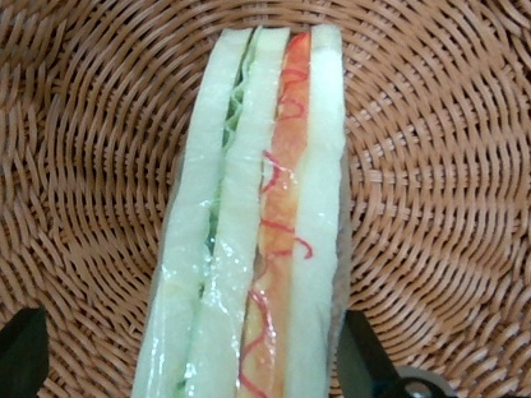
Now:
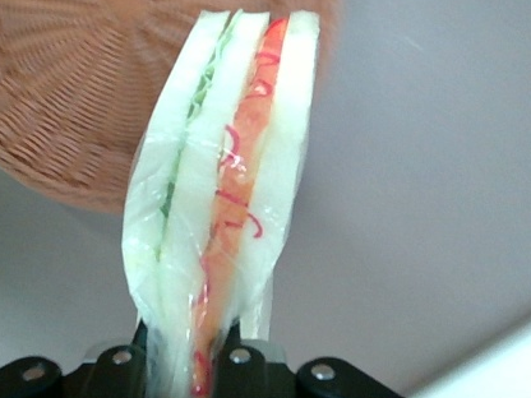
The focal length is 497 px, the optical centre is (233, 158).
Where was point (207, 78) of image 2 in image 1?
moved
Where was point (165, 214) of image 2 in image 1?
moved
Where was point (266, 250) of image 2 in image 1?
moved
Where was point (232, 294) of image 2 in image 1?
moved
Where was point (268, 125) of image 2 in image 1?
moved
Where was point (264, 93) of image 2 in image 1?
moved
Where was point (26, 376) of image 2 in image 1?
on the gripper
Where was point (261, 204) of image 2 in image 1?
moved
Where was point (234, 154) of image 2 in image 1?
moved
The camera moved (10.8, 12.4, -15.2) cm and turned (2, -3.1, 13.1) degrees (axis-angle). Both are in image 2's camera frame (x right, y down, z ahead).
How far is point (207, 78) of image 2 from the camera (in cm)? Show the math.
In image 1: it moved, so can't triangulate
Depth by eye ≈ 15.3 cm
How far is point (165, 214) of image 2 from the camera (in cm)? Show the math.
In image 1: it moved, so can't triangulate
Depth by eye ≈ 12.9 cm
